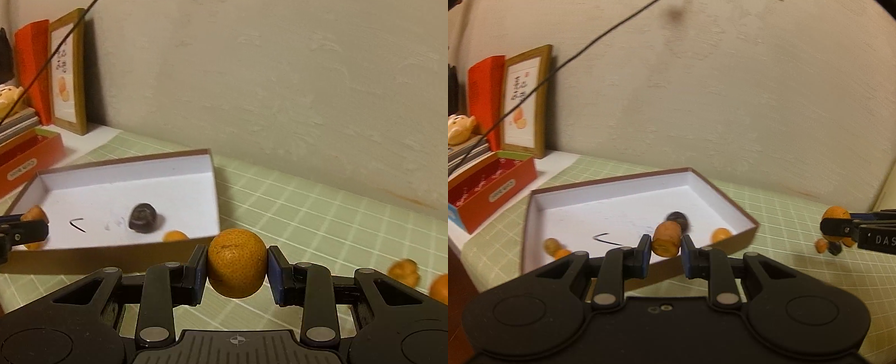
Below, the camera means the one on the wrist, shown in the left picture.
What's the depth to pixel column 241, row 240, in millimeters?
132 mm.
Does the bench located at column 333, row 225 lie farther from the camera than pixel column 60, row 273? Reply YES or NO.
YES.
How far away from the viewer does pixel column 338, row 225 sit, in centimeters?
35.1 cm.
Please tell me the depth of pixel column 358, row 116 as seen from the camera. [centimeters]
37.3 cm.
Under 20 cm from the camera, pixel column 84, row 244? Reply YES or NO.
NO.
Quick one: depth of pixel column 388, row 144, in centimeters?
36.2 cm.
